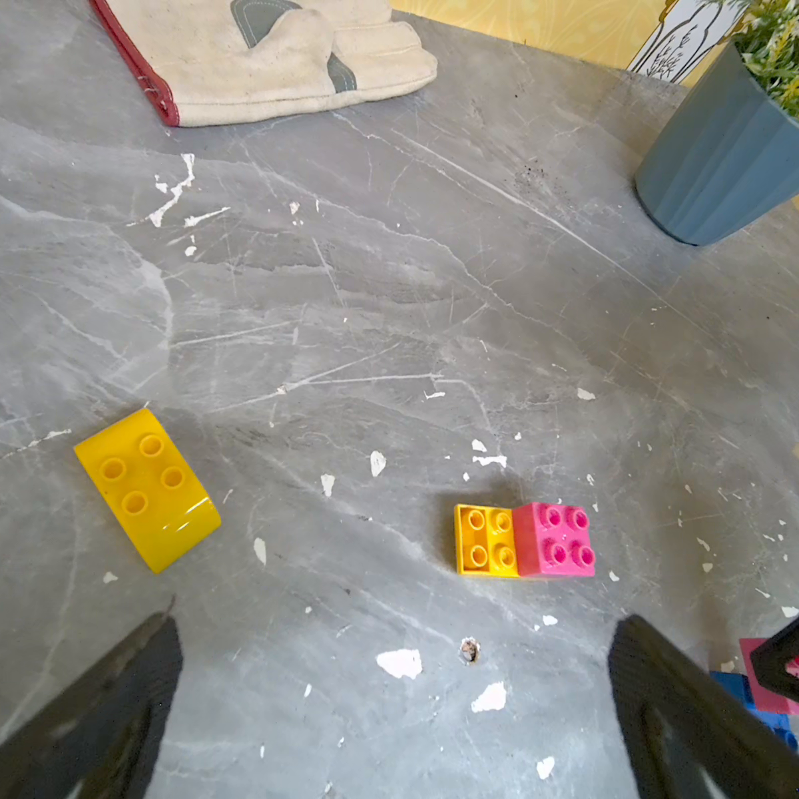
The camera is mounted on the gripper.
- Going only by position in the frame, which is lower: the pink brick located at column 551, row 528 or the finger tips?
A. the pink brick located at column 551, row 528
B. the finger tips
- B.
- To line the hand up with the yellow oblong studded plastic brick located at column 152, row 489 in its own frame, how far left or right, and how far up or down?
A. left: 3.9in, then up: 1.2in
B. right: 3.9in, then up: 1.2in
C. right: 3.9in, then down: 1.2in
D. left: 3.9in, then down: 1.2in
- D.
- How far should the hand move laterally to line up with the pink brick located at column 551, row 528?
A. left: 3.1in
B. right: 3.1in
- B.
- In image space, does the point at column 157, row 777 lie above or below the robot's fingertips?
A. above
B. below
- B.
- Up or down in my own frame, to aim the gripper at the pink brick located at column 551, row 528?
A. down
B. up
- A.
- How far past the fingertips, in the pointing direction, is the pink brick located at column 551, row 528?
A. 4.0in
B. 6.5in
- A.
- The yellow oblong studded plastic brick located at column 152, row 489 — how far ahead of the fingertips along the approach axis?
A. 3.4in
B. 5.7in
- A.
